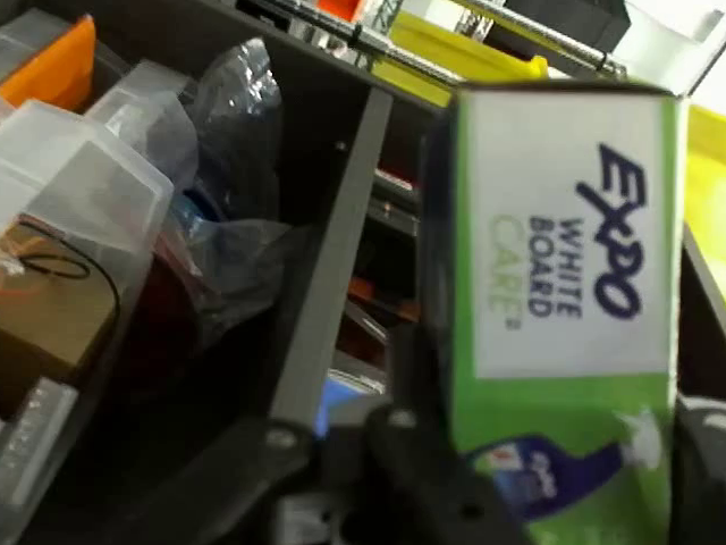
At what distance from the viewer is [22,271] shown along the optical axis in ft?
1.920

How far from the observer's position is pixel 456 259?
126 mm

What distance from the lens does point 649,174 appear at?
4.97 inches

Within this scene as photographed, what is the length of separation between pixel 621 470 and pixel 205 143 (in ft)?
2.423

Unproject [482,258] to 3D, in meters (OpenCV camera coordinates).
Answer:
(0.018, -0.002, 0.126)

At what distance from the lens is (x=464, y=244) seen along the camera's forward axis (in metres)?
0.126

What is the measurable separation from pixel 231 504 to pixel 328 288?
0.429 m

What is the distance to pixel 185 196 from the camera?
0.772 metres

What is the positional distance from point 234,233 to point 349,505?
65.9cm

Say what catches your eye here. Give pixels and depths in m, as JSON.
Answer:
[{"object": "Expo box", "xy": [570, 227], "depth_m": 0.126}]

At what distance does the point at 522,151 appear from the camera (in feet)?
0.410

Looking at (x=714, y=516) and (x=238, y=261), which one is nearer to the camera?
(x=714, y=516)

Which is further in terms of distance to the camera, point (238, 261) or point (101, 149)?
point (238, 261)

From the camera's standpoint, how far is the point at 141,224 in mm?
666

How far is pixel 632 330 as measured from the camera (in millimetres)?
128

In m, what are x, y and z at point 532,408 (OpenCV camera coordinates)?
(0.026, 0.021, 0.128)

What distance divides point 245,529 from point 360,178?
0.585 metres

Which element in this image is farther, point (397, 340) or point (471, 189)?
point (397, 340)
